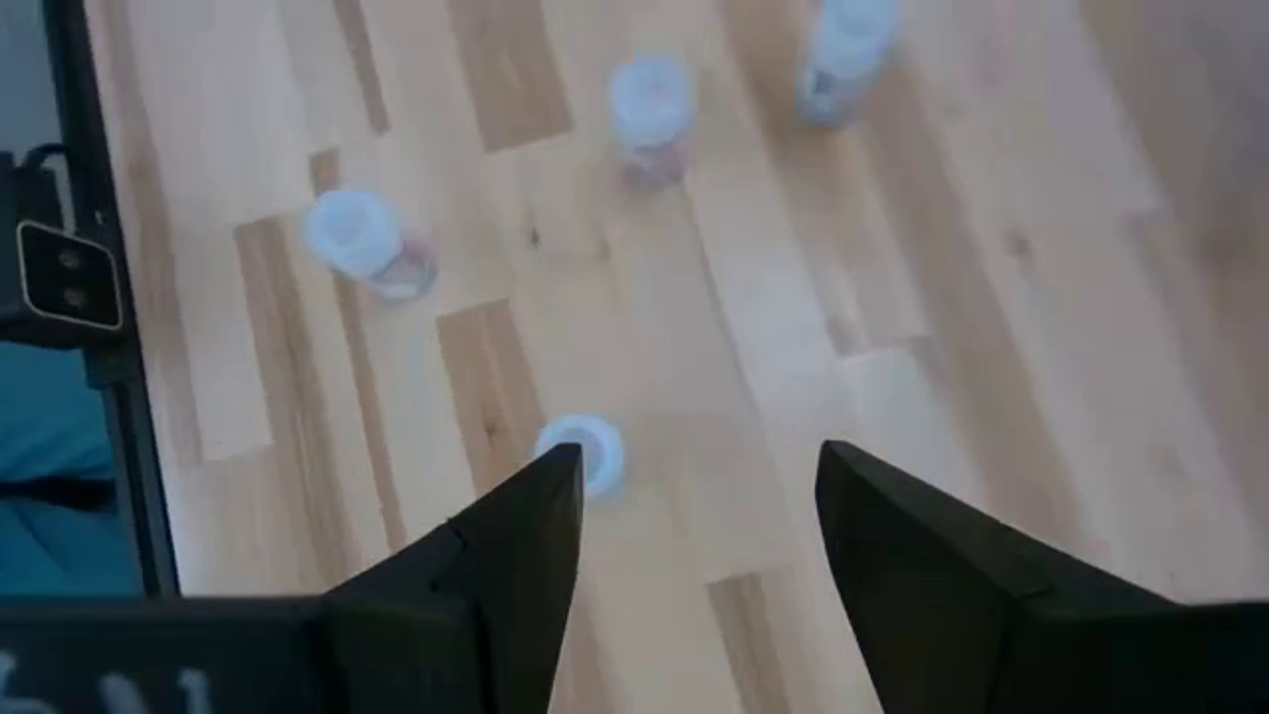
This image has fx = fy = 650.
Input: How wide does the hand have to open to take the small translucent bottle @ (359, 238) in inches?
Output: 1.2 inches.
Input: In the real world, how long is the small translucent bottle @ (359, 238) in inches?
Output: 2.5 inches.
